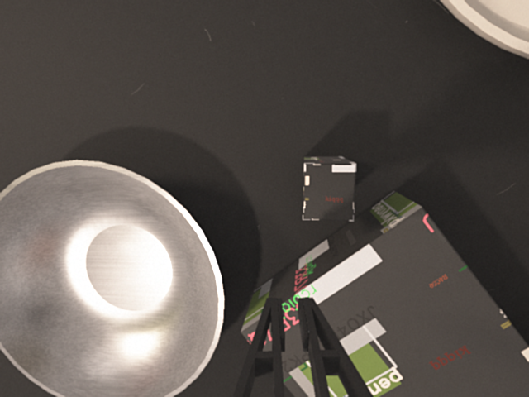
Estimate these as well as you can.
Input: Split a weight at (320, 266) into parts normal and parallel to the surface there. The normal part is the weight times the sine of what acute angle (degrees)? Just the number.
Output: 0
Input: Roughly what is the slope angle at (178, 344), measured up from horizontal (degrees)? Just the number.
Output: 46
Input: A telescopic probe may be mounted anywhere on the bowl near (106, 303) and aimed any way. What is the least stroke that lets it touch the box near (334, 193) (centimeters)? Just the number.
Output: 5.8
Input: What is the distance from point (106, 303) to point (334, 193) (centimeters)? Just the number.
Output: 20.4
